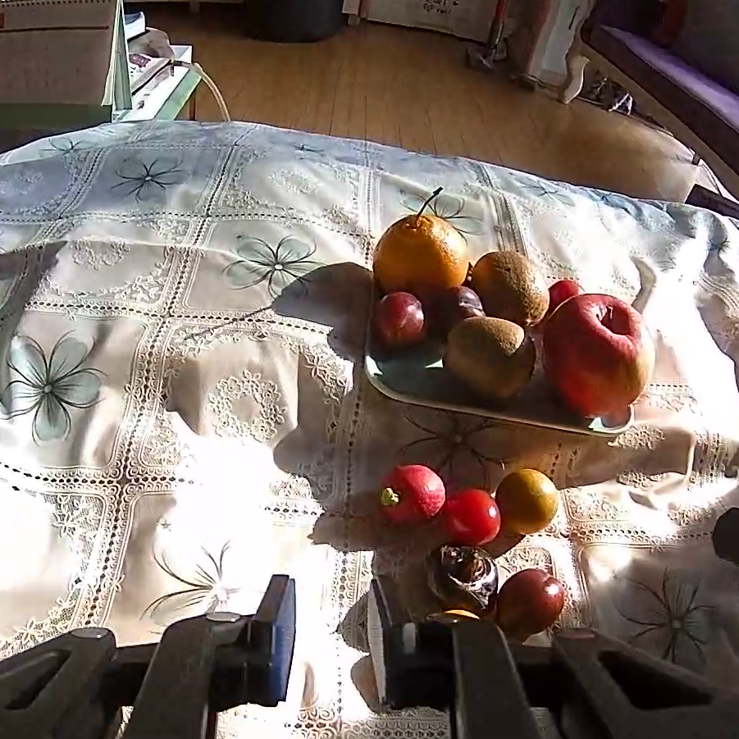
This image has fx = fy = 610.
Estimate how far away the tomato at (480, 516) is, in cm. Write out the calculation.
True size ~ 3.3 cm
Edges: (443, 522), (500, 514)
Size in the image = sqrt((500 - 443)**2 + (522 - 514)**2) = 58 px
Depth = focal length * true size / size in the image = 610 * 3.3 / 58 = 34.7 cm
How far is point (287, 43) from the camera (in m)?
1.989
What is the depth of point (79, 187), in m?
0.500
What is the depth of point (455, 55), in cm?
217.8
